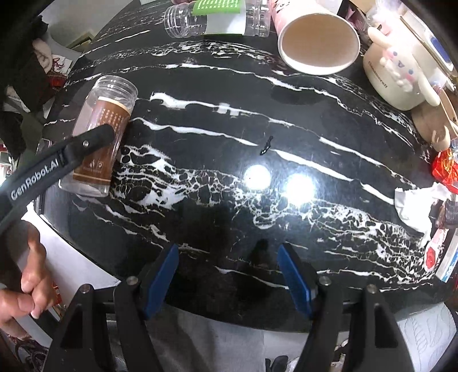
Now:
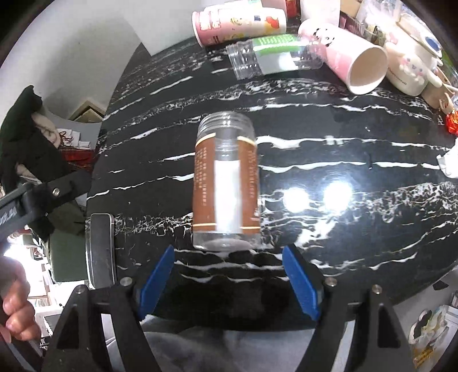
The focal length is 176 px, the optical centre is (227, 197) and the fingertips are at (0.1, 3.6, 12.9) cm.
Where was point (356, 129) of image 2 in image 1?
[269, 105]
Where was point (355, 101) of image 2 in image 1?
[294, 78]
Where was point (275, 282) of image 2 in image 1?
[119, 231]
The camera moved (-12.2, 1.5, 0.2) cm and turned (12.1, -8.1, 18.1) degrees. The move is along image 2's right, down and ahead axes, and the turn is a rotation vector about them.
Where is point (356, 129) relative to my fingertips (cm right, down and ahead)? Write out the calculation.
Same point in image 1: (269, 105)
Lens distortion: too large to triangulate
Depth: about 16.4 cm
Right of the camera: about 16.1 cm
Down from the camera: about -8.5 cm
Offset = (right, down, depth) - fingertips = (16.1, -8.5, 16.4) - (0.1, 3.6, 12.9) = (16.0, -12.1, 3.5) cm
Is that point where the fingertips would close? no
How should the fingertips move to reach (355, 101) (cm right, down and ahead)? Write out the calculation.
Same point in image 1: (294, 78)
Lens distortion: too large to triangulate
Depth: about 16.8 cm
Right of the camera: about 17.8 cm
Down from the camera: about -13.4 cm
Offset = (right, down, depth) - fingertips = (17.8, -13.4, 16.8) - (0.1, 3.6, 12.9) = (17.7, -17.0, 3.9) cm
Is that point where the fingertips would close? no
